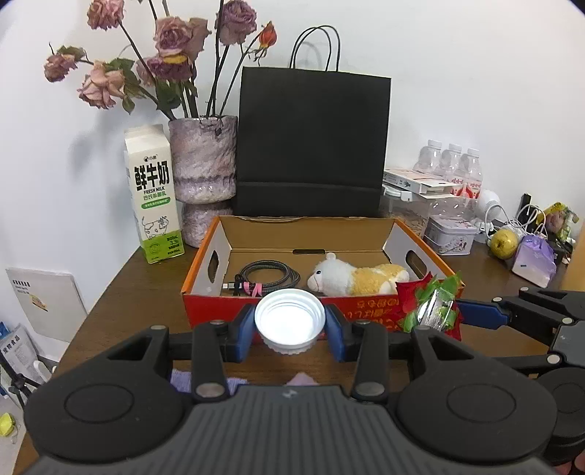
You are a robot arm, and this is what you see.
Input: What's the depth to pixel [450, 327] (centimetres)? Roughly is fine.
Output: around 16 centimetres
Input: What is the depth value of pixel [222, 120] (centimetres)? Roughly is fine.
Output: around 40 centimetres
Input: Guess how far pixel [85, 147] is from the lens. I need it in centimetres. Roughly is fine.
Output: around 48 centimetres
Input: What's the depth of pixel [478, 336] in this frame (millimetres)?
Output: around 291 millimetres
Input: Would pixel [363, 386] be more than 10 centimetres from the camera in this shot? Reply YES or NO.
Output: NO
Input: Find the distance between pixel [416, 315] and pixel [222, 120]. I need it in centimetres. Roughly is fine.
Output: around 39 centimetres
